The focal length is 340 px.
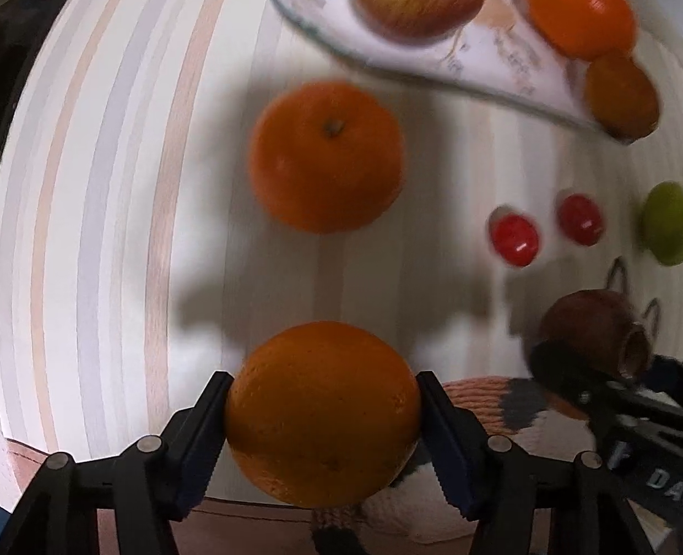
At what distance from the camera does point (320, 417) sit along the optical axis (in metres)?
0.081

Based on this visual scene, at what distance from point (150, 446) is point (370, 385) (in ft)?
0.194

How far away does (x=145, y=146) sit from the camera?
13.9 cm

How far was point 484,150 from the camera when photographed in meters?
0.156

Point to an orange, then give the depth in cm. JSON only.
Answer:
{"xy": [322, 412], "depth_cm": 8.2}

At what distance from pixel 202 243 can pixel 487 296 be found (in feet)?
0.447

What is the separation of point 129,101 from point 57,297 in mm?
113

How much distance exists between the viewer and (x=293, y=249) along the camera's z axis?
14.5 centimetres

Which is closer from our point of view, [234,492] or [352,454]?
[352,454]

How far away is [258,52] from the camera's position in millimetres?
145

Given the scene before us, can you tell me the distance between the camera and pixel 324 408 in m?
0.082

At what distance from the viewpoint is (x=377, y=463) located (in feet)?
0.272

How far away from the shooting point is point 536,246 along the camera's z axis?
128mm

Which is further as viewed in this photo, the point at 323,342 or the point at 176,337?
the point at 176,337

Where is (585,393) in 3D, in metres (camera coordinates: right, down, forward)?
(0.084, 0.039, 0.088)

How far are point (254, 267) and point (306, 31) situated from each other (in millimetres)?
127

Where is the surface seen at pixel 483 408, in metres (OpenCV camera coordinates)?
(0.070, 0.062, 0.144)
